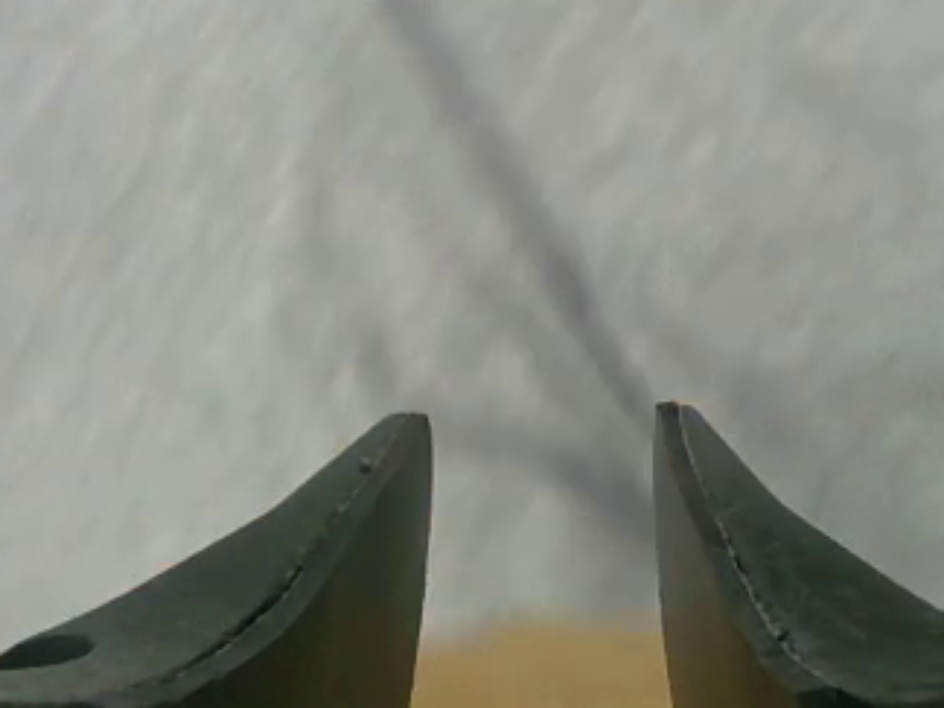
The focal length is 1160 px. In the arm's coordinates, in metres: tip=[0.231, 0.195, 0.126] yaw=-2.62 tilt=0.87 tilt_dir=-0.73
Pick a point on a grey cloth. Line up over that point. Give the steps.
Grey cloth: at (246, 18)
Going straight down, the gripper lands at: (723, 350)
Error right in the image ~ -0.115 m
Error up in the image ~ 0.077 m
Image right, in the arm's axes = (cos(yaw), sin(yaw)) = (cos(-2.62), sin(-2.62)) = (-0.867, -0.498)
Image up, in the arm's axes = (-sin(yaw), cos(yaw)) = (0.498, -0.867)
Move = error right * image right + error up * image up = -0.115 * (-0.867, -0.498) + 0.077 * (0.498, -0.867) = (0.138, -0.009) m
Goal = tip + move = (0.231, 0.195) + (0.138, -0.009) = (0.369, 0.186) m
Length of the move = sqrt(0.138**2 + (-0.009)**2) = 0.138 m
Lined up before moving (within 0.02 m)? 0.138 >= 0.02, so no
